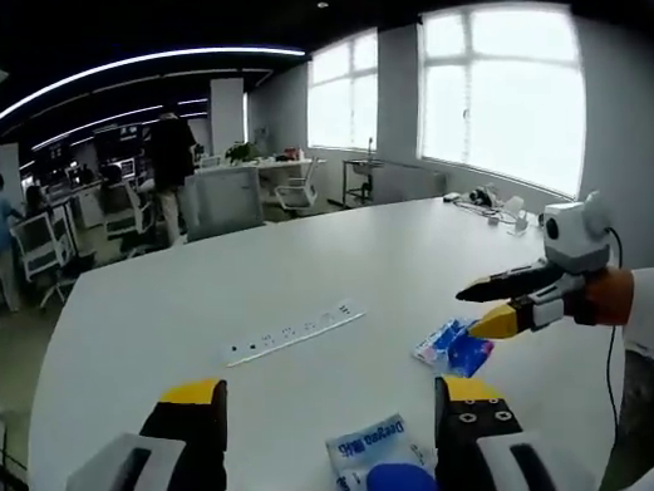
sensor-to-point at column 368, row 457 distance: 216 mm.
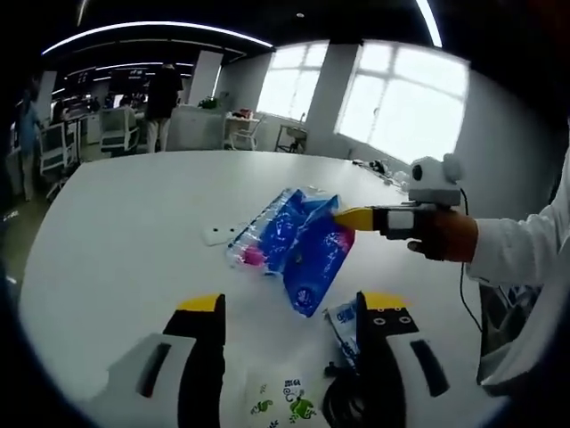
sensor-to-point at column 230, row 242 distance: 322 mm.
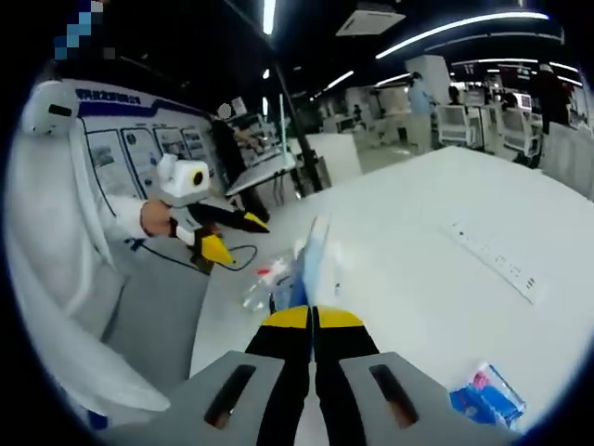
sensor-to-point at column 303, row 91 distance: 4397 mm.
